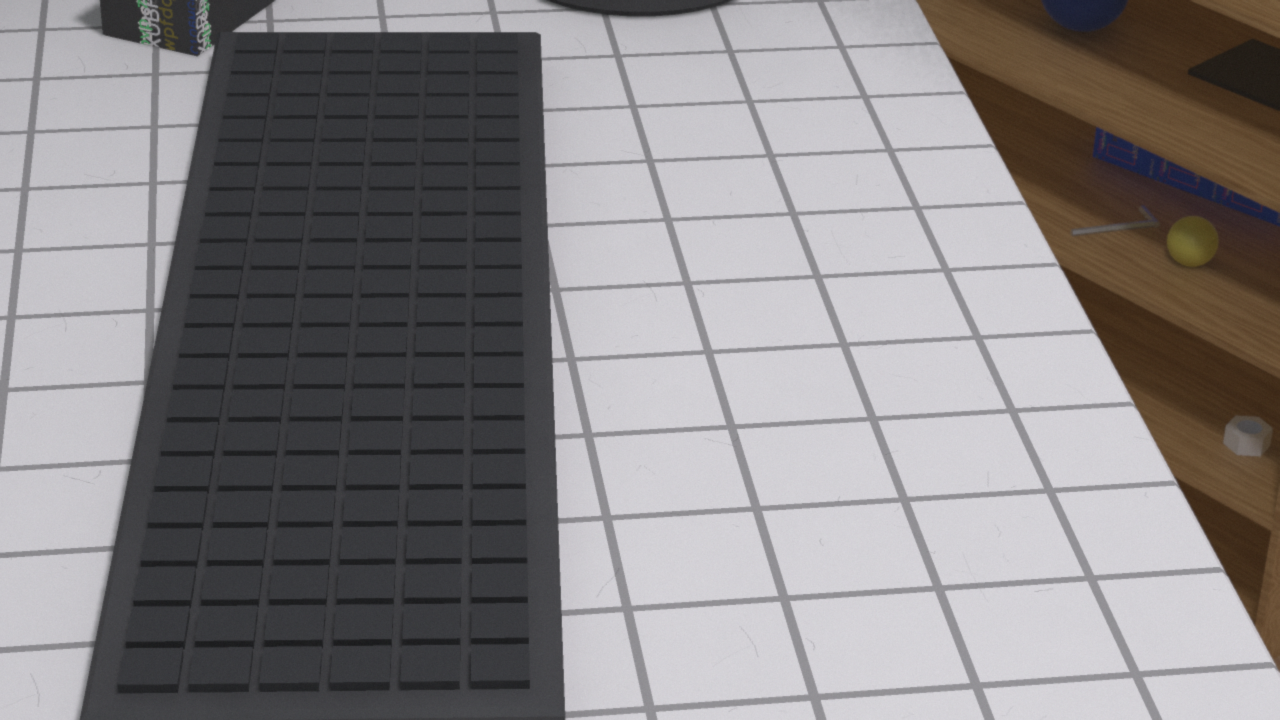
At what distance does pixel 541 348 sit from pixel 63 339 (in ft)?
0.54

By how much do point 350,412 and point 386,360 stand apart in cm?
2.8

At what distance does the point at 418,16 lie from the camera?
1153mm

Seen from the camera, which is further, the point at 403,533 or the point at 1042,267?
the point at 1042,267

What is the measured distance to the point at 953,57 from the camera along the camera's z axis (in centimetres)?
220.8

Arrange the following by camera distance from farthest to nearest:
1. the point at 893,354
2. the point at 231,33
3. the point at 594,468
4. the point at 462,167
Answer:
the point at 231,33 > the point at 462,167 > the point at 893,354 > the point at 594,468

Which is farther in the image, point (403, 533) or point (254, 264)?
point (254, 264)

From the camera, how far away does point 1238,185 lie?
2021 millimetres

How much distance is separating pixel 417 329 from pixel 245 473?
9.7 centimetres

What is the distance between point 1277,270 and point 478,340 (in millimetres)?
1397

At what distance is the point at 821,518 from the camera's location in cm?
84.6

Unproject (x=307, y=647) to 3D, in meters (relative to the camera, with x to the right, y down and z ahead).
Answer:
(-0.091, 0.079, 0.758)

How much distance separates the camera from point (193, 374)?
877 millimetres

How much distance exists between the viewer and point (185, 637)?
763 millimetres

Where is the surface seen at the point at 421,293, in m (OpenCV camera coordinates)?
(-0.073, -0.022, 0.924)

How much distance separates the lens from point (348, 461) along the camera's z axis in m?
0.84

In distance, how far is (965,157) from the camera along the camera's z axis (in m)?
1.05

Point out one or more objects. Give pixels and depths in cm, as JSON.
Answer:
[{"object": "keyboard", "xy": [348, 399], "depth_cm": 87.2}]
